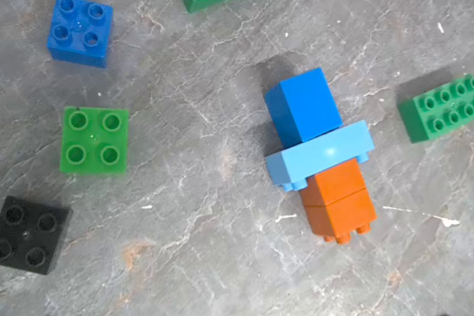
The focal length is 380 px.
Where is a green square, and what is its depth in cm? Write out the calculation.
Pixel: (93, 129)
Endpoints: (62, 139), (128, 143)
Apparent size = √((128 − 62)² + (143 − 139)²) = 66 px
Real size ≈ 3.2 cm
Distance = focal length × real size / apparent size = 380 × 3.2 / 66 = 18.4 cm
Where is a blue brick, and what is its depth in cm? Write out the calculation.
Pixel: (299, 100)
Endpoints: (272, 120), (332, 95)
Apparent size = √((332 − 272)² + (120 − 95)²) = 65 px
Real size ≈ 4.2 cm
Distance = focal length × real size / apparent size = 380 × 4.2 / 65 = 24.6 cm
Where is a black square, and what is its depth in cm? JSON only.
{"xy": [28, 229], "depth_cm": 19.9}
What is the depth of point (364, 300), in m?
0.26
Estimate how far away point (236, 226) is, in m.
0.25
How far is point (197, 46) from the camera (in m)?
0.26
